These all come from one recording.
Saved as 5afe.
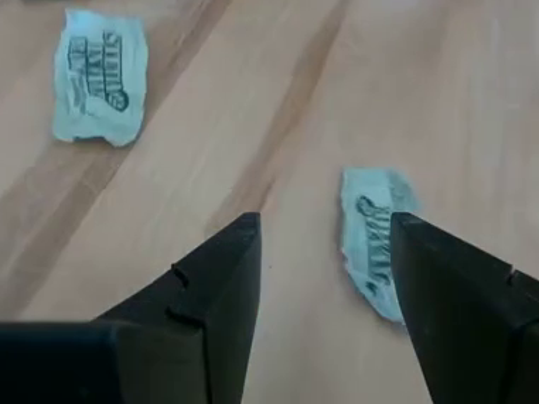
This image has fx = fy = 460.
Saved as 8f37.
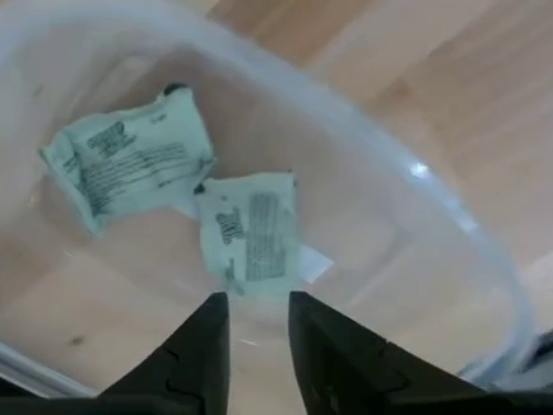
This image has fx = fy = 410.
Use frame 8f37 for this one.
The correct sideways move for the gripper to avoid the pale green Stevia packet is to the right.
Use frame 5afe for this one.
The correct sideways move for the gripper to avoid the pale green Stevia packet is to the right.
